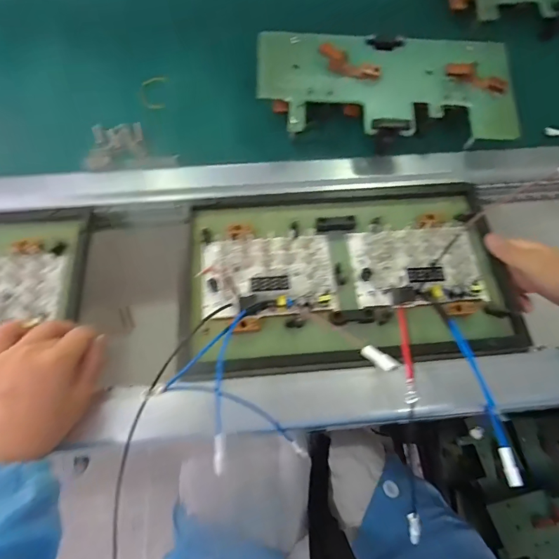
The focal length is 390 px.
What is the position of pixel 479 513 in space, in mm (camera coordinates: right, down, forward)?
(422, 493, 822)

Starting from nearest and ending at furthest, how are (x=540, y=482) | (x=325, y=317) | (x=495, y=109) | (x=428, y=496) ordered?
(x=325, y=317)
(x=495, y=109)
(x=428, y=496)
(x=540, y=482)

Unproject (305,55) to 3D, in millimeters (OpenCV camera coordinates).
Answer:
(30, -264, 459)

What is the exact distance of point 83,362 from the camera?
13.08 inches

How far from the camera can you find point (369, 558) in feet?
1.41

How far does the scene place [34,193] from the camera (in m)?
0.46

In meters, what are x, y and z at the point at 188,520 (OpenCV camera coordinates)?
(-0.107, 0.284, 0.460)

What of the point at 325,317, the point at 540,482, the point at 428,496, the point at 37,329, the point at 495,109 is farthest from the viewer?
the point at 540,482

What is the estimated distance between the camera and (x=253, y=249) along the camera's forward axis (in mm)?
413

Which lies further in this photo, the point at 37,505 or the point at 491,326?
the point at 491,326

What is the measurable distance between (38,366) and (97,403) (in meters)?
0.07

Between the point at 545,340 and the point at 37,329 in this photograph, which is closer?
the point at 37,329

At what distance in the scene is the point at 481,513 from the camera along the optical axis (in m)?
0.82

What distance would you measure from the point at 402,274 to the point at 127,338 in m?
0.33

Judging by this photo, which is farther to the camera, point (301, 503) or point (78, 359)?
point (301, 503)

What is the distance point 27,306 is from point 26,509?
0.19 m

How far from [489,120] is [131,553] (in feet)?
3.67

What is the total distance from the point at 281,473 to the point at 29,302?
331mm

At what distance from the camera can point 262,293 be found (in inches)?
15.30

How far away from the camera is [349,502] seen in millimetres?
476

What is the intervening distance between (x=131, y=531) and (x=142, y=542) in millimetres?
37

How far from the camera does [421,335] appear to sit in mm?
391

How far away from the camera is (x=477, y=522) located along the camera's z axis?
823mm
